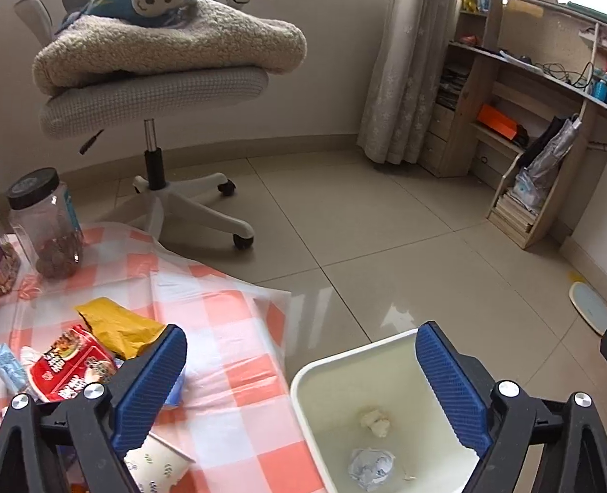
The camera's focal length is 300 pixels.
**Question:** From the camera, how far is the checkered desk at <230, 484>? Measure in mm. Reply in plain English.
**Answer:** The estimated depth of the checkered desk at <230, 484> from the camera is 212 millimeters.

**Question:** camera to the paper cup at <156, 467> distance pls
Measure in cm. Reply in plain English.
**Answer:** The paper cup at <156, 467> sits 17.9 centimeters from the camera.

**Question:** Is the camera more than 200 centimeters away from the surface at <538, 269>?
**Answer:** Nope

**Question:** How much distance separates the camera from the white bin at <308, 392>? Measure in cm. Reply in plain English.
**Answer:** The white bin at <308, 392> appears at a camera distance of 33.1 centimeters.

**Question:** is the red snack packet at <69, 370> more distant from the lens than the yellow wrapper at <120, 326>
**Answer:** Nope

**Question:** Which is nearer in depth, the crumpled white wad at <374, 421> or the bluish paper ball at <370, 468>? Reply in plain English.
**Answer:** Looking at the crumpled white wad at <374, 421> and the bluish paper ball at <370, 468>, what sits nearer the lens is the bluish paper ball.

